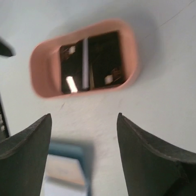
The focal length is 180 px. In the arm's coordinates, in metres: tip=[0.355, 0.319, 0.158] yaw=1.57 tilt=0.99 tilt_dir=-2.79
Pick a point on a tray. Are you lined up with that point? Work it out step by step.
Tray: pixel (41, 77)
Spot straight below the gripper: (127, 109)
Error right in the picture ≈ -0.158 m
Error up in the picture ≈ 0.058 m
Picture right, in the arm's axes = (cos(yaw), sin(yaw)) = (cos(1.57), sin(1.57)) = (0.001, 1.000)
Picture up, in the arm's axes = (-sin(yaw), cos(yaw)) = (-1.000, 0.001)
Move = error right · picture right + error up · picture up = -0.158 · (0.001, 1.000) + 0.058 · (-1.000, 0.001) = (-0.058, -0.158) m
New position = tip + move = (0.355, 0.319) + (-0.058, -0.158) = (0.297, 0.161) m
Distance to move = √((-0.058)² + (-0.158)²) = 0.168 m
Lined up (within 0.02 m)? 0.168 ≥ 0.02, so no
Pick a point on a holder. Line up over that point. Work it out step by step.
Holder: pixel (67, 167)
Spot straight below the gripper: (127, 109)
Error right in the picture ≈ -0.100 m
Error up in the picture ≈ -0.102 m
Picture right, in the arm's axes = (cos(yaw), sin(yaw)) = (cos(1.57), sin(1.57)) = (0.001, 1.000)
Picture up, in the arm's axes = (-sin(yaw), cos(yaw)) = (-1.000, 0.001)
Move = error right · picture right + error up · picture up = -0.100 · (0.001, 1.000) + (-0.102) · (-1.000, 0.001) = (0.102, -0.100) m
New position = tip + move = (0.355, 0.319) + (0.102, -0.100) = (0.457, 0.219) m
Distance to move = √(0.102² + (-0.100)²) = 0.143 m
Lined up before the move (within 0.02 m)? 0.143 ≥ 0.02, so no
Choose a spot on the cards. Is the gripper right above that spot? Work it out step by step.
Cards: pixel (94, 61)
Spot straight below the gripper: (127, 109)
Error right in the picture ≈ -0.051 m
Error up in the picture ≈ 0.078 m
Picture right, in the arm's axes = (cos(yaw), sin(yaw)) = (cos(1.57), sin(1.57)) = (0.001, 1.000)
Picture up, in the arm's axes = (-sin(yaw), cos(yaw)) = (-1.000, 0.001)
Move = error right · picture right + error up · picture up = -0.051 · (0.001, 1.000) + 0.078 · (-1.000, 0.001) = (-0.078, -0.051) m
New position = tip + move = (0.355, 0.319) + (-0.078, -0.051) = (0.277, 0.268) m
Distance to move = √((-0.078)² + (-0.051)²) = 0.093 m
Lined up (within 0.02 m)? 0.093 ≥ 0.02, so no
